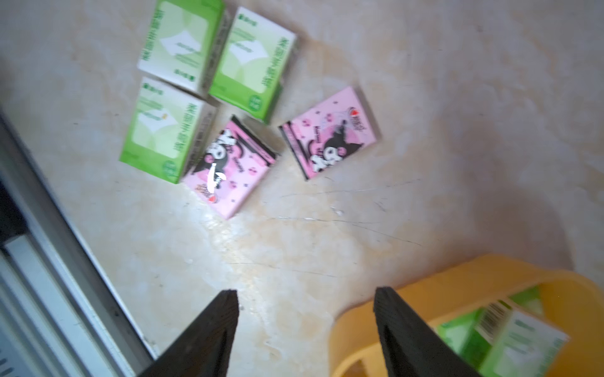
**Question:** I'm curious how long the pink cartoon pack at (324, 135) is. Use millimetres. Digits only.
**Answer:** 74

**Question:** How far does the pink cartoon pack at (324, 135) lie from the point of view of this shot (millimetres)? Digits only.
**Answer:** 192

